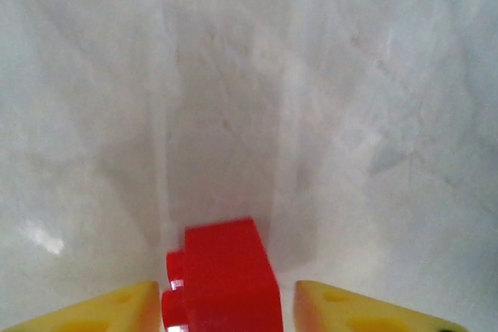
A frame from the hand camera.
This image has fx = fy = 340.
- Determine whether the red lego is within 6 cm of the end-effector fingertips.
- yep
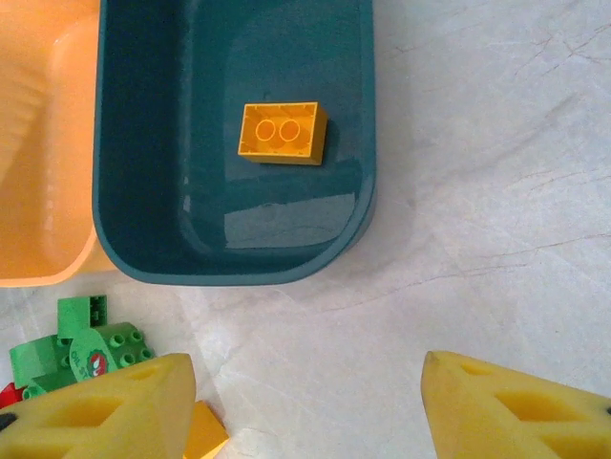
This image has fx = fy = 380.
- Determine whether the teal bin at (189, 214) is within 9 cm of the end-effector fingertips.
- nope
